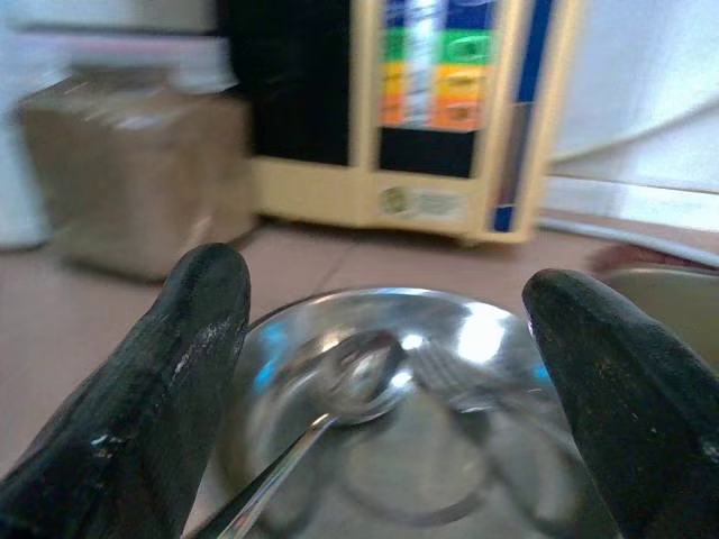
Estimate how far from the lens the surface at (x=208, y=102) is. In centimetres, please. About 27 centimetres.
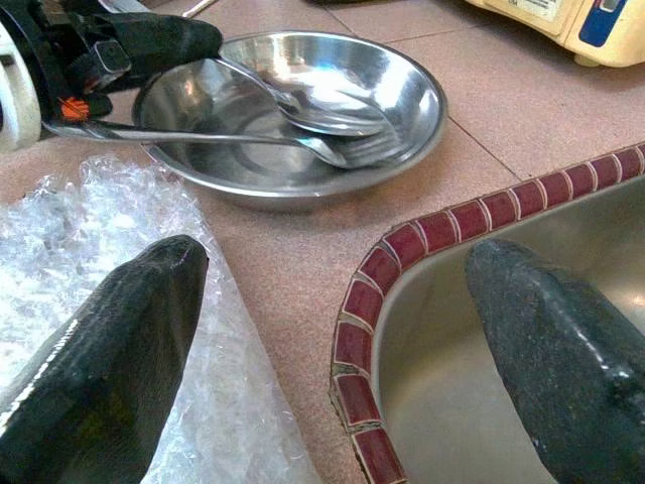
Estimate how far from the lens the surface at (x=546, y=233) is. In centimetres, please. About 23 centimetres.
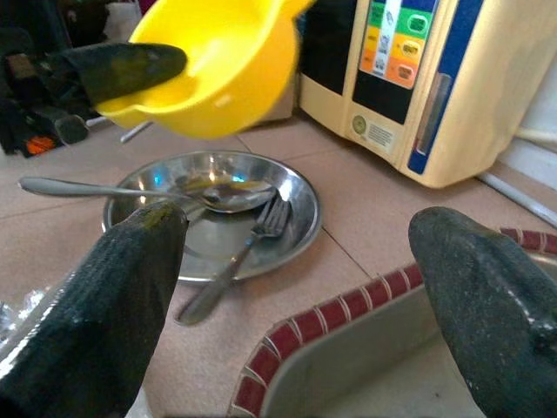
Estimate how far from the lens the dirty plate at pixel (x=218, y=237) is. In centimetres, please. About 28 centimetres.
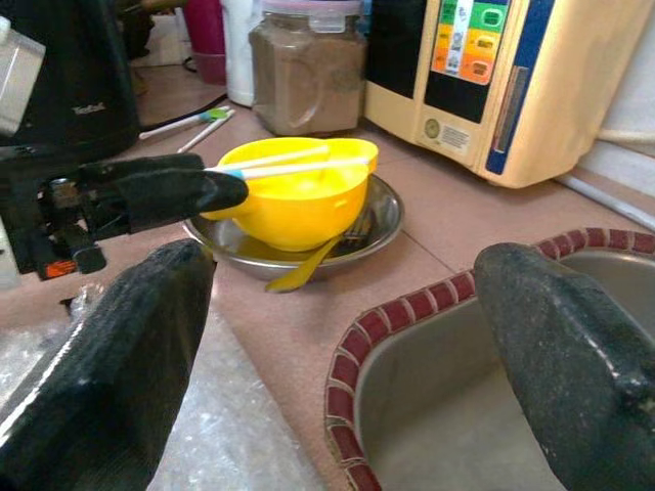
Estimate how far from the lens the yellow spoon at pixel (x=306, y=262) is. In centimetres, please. About 24 centimetres.
